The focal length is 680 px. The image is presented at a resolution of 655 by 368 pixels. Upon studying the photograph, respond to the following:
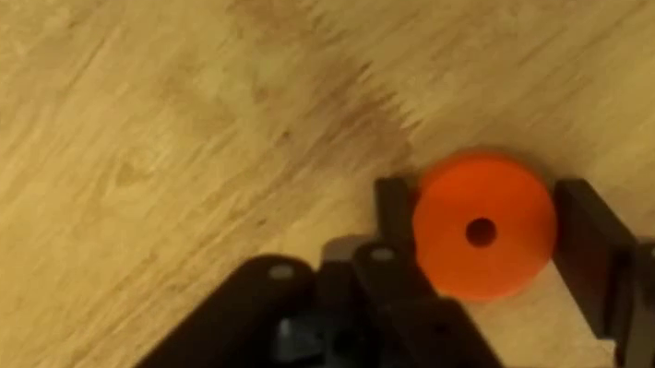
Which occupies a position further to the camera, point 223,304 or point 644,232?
point 644,232

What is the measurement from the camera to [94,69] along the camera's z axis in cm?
17.0

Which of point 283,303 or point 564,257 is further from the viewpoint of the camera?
point 564,257

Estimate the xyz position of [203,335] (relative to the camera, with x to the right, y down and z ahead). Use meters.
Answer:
(-0.018, 0.023, 0.104)

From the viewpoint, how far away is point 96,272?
18.5cm

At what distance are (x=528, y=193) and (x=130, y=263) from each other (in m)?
0.10

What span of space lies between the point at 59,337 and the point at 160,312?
30 millimetres

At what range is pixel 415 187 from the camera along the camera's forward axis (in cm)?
17.0

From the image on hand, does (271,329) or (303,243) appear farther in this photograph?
(303,243)

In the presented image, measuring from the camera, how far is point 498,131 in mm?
166

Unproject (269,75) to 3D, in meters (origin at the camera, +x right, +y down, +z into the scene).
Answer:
(-0.014, -0.027, 0.167)

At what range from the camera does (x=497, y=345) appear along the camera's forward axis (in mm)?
182

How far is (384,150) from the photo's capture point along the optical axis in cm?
17.0

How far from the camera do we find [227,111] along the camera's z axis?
0.17m

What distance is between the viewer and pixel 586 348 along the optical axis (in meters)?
0.18

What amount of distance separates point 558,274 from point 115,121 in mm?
120

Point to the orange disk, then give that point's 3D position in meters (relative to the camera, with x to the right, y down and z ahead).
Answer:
(494, 265), at (0.041, 0.020, 0.165)

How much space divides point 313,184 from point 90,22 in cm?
6.8
